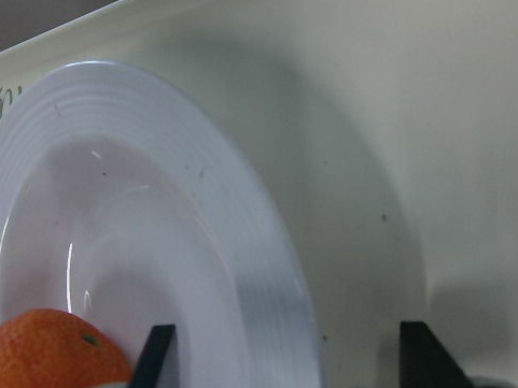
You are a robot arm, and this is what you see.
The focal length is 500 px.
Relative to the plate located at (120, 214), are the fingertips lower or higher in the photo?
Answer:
The fingertips are lower in the photo.
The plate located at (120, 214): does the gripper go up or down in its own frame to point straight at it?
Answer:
Shift up.
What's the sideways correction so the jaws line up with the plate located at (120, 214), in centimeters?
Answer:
Probably 7.2 cm to the left.
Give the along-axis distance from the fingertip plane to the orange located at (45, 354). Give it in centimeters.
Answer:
Estimated 3.0 cm.
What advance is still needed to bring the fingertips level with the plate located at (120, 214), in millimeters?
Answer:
Roughly 71 mm.
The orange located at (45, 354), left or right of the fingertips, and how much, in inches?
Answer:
Something like 3.6 in to the left.
